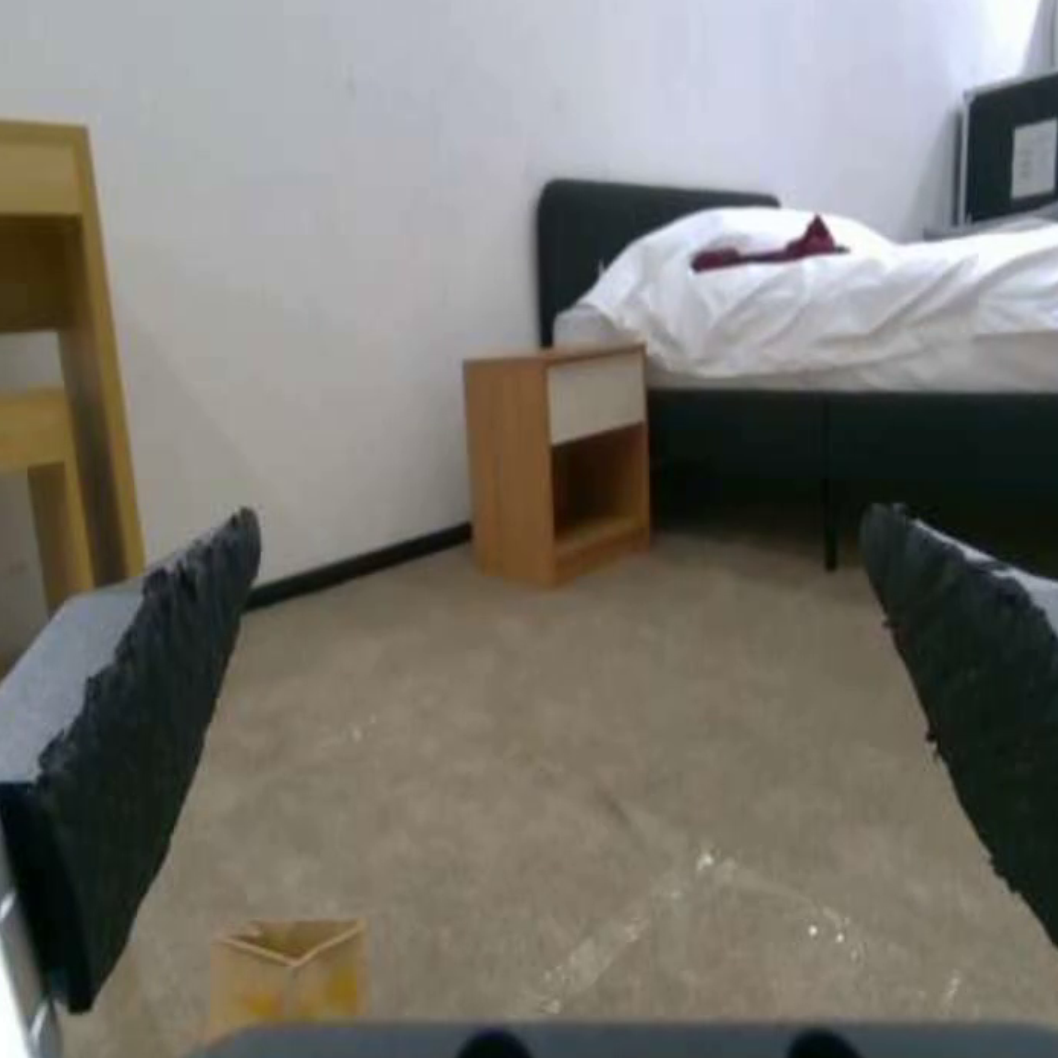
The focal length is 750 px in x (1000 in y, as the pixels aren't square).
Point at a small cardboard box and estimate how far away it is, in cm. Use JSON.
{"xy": [282, 971], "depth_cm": 69.0}
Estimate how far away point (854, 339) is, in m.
1.69
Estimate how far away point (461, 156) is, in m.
2.24
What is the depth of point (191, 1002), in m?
0.79
